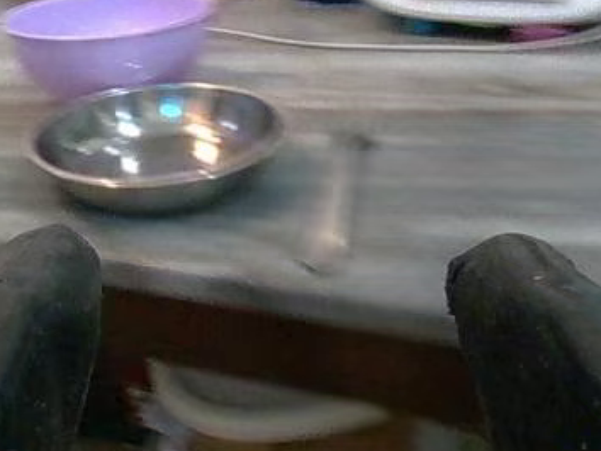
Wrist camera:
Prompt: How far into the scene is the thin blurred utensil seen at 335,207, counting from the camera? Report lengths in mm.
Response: 333

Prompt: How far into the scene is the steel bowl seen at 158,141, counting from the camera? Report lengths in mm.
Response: 385

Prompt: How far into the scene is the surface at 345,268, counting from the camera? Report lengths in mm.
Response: 289

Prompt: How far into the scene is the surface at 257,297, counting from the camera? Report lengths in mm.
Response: 288

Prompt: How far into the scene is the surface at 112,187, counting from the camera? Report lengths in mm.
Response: 307

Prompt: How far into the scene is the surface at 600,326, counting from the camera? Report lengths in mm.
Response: 74

